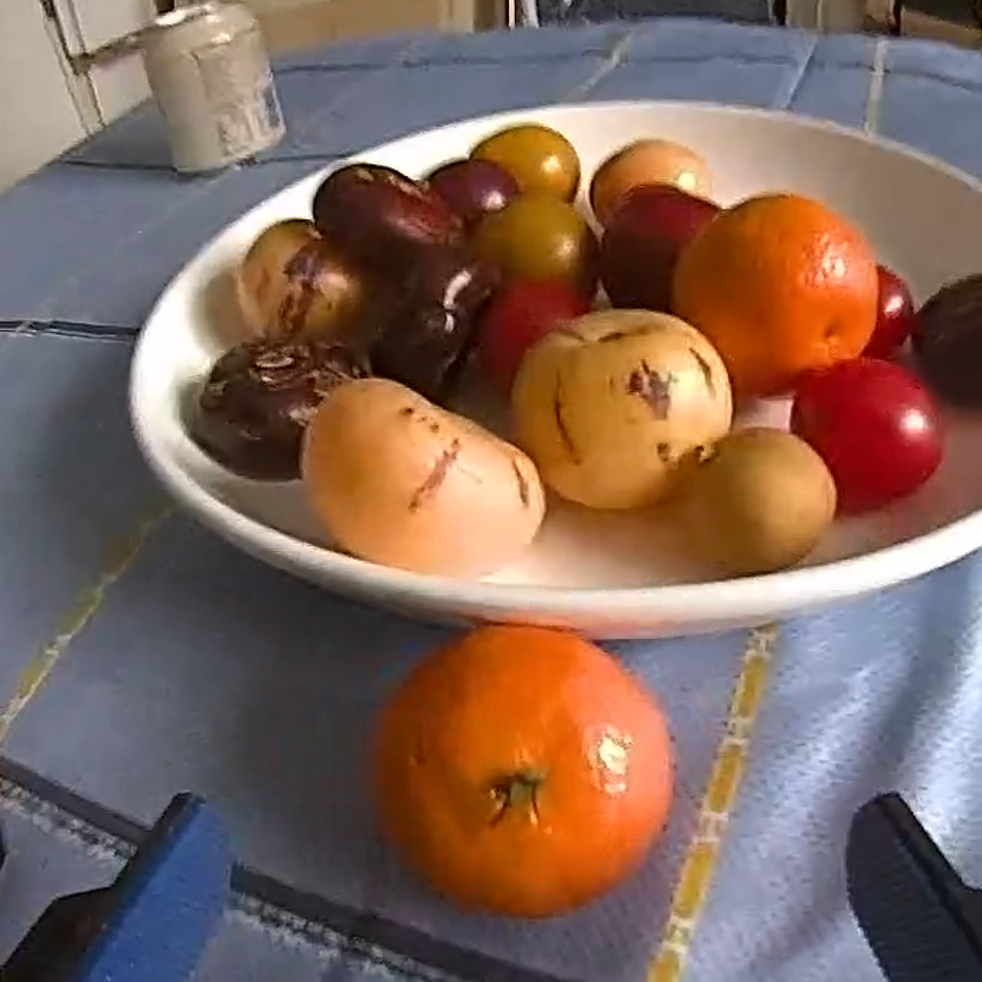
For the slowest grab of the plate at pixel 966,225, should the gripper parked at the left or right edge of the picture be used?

left

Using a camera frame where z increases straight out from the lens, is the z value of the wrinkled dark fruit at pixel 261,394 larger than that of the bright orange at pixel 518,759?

yes

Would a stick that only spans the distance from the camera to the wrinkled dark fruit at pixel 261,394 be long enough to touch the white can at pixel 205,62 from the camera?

no

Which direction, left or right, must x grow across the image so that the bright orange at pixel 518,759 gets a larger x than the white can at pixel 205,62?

right

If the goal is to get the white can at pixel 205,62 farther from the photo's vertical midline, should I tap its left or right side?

right

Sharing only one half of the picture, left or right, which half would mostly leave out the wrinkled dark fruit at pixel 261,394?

right

